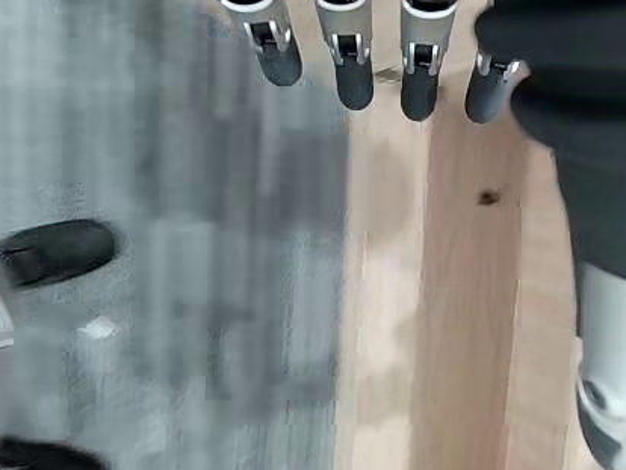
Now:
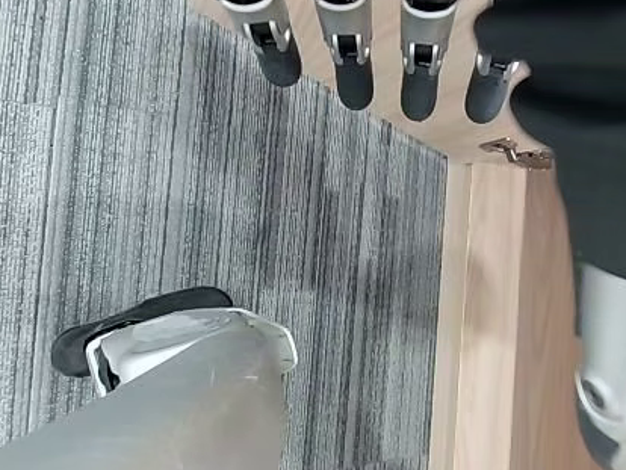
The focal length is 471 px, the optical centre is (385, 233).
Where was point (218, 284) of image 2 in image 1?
[97, 216]
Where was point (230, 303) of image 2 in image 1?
[115, 239]
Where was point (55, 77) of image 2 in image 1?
out of view
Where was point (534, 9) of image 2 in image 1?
on the gripper
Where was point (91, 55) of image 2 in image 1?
out of view
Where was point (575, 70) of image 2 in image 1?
on the gripper
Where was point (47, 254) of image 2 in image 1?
out of view
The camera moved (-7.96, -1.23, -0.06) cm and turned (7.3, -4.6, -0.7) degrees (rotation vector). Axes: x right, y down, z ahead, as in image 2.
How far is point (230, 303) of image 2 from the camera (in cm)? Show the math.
Same point in image 1: (115, 239)
Lens distortion: small
Without the rotation = (115, 239) rotated by (-7.3, 4.6, 0.7) degrees = (161, 295)
Shift in x = 161 − 230 = -69 px
Pixels from centre = 161 − 385 = -224 px
Depth = (focal length × move right − pixels from centre × move ahead) / shift = (471 × (-7.96) − (-224) × (-0.06)) / (-69) = (-3749.16 − 13.44) / (-69) = -3762.6 / (-69) = 54.5 cm
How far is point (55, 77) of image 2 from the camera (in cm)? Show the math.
Same point in image 1: out of view, so can't triangulate
Estimated depth ≈ 48.6 cm
